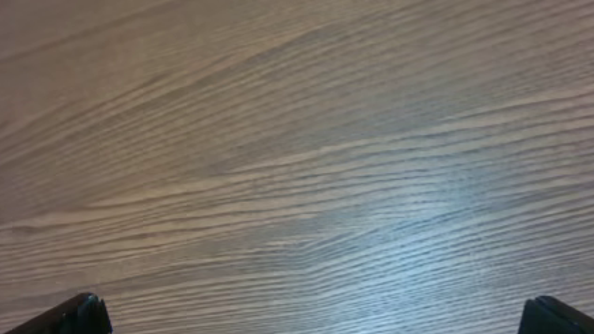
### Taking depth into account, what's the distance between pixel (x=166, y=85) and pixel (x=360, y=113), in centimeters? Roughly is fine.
19 centimeters

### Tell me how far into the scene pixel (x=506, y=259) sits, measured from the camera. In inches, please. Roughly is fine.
11 inches

